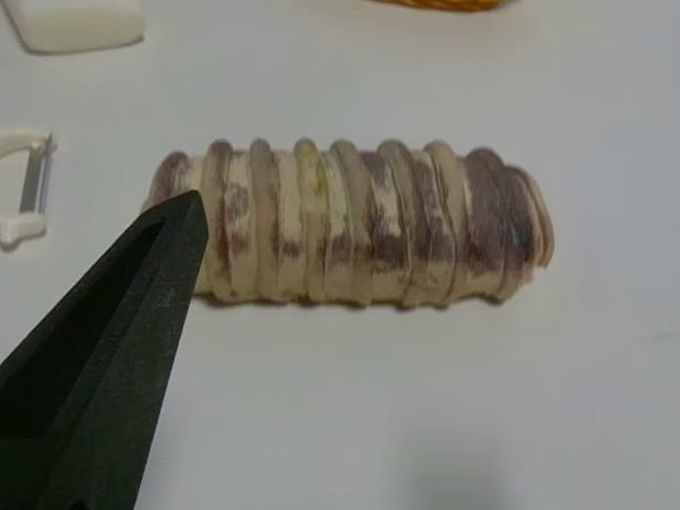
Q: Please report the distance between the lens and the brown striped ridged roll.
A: 264 mm
